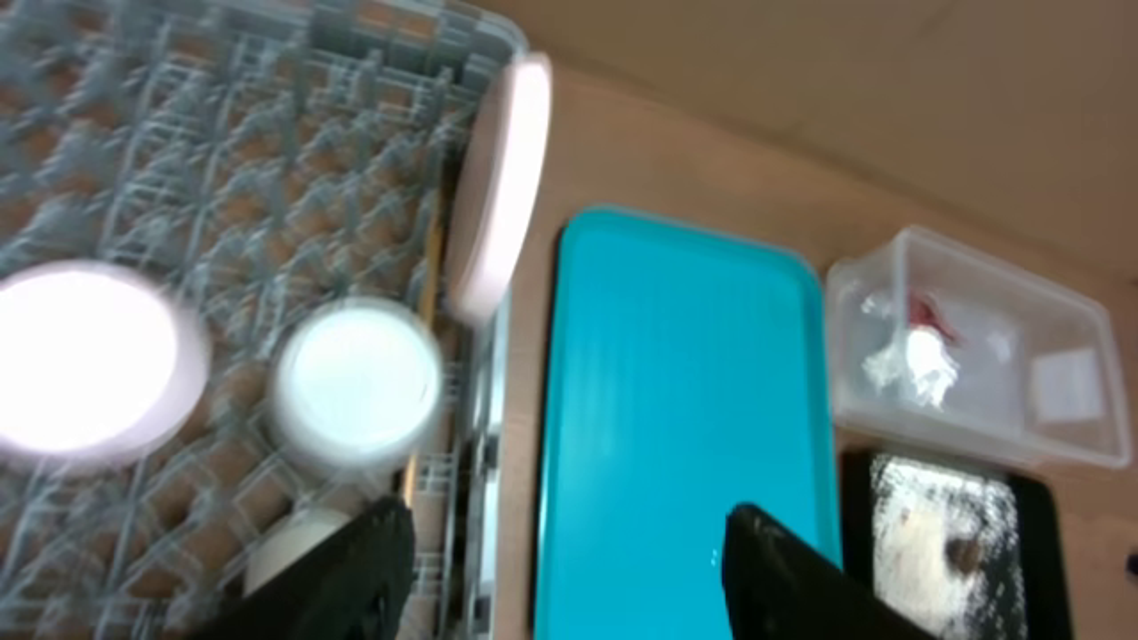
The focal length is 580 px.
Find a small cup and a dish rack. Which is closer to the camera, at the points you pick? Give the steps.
Small cup: at (358, 372), depth ≈ 35.7 cm
Dish rack: at (235, 132), depth ≈ 45.0 cm
Compare the depths: 35.7 < 45.0
Closer to the camera: small cup
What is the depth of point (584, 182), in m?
0.572
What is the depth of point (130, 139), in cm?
42.1
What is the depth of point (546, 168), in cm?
56.1
